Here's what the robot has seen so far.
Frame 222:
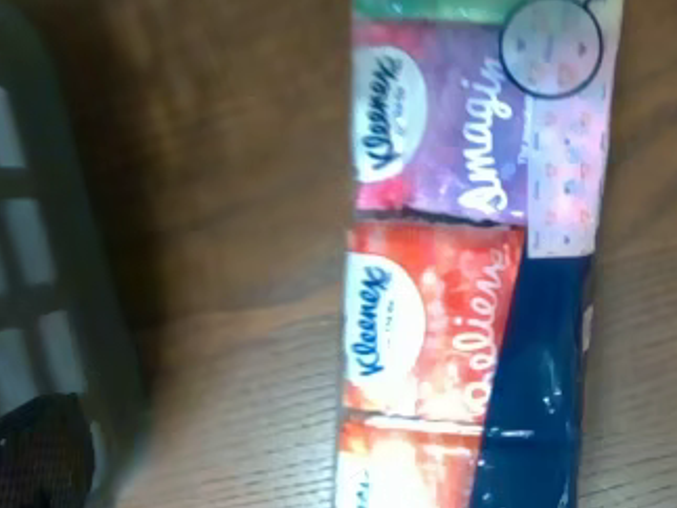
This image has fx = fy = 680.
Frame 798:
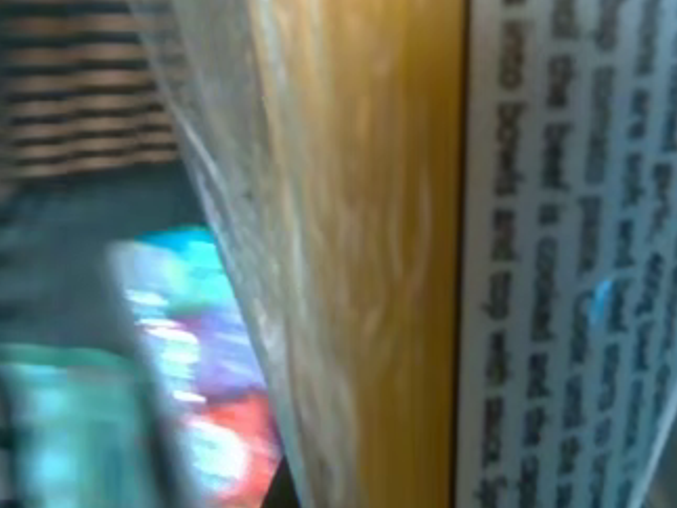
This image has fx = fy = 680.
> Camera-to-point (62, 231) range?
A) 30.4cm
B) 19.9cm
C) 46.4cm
C)
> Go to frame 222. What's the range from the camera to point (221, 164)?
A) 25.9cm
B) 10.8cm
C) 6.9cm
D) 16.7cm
A)
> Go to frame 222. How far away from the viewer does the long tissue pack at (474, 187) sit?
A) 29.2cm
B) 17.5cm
B)
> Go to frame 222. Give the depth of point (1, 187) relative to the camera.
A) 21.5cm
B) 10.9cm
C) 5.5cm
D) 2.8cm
A)
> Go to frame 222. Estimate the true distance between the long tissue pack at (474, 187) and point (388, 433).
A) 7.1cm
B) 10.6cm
A)
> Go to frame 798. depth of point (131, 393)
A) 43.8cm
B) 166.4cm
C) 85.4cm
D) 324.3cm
A)
